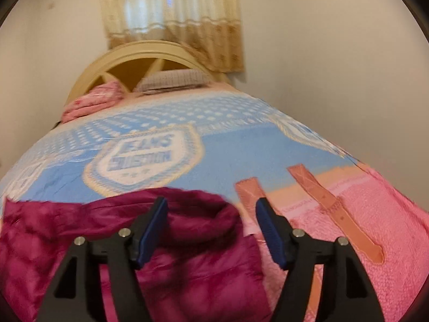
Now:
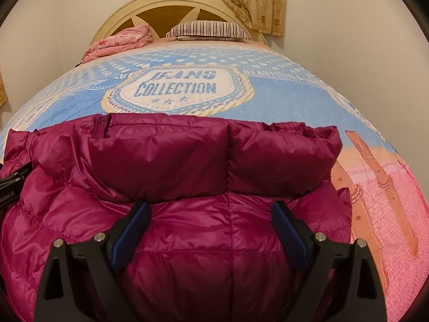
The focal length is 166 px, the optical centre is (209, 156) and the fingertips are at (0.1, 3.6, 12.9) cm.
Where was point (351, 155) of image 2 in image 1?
[290, 192]
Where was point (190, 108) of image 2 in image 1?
[149, 180]
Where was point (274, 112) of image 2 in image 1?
[218, 169]
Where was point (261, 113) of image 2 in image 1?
[206, 174]
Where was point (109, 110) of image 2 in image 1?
[89, 185]
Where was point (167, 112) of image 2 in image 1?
[132, 186]
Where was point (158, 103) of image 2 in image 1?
[125, 177]
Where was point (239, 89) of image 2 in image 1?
[189, 153]
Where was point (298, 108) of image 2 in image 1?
[243, 156]
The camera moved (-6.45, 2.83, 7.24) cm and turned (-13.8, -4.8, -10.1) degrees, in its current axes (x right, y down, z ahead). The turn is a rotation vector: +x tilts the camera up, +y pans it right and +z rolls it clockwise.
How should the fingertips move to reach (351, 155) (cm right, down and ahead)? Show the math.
In image 1: (290, 192)
Lens distortion: too large to triangulate
Depth by eye ≈ 18.6 cm
Right of the camera ≈ 22.0 cm
Down from the camera ≈ -0.2 cm
Offset = (right, down, depth) - fingertips = (22.0, -0.2, 18.6) - (0.1, 3.6, 12.9) = (21.9, -3.8, 5.7) cm
Would the fingertips close on that exact spot? no
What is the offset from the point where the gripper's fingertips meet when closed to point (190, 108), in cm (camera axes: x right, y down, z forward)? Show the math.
In image 1: (149, 180)
Lens distortion: too large to triangulate
Depth by eye ≈ 26.0 cm
Right of the camera ≈ -3.1 cm
Down from the camera ≈ -7.9 cm
Offset = (right, down, depth) - fingertips = (-3.1, -7.9, 26.0) - (0.1, 3.6, 12.9) = (-3.2, -11.5, 13.1) cm
Would the fingertips close on that exact spot? no
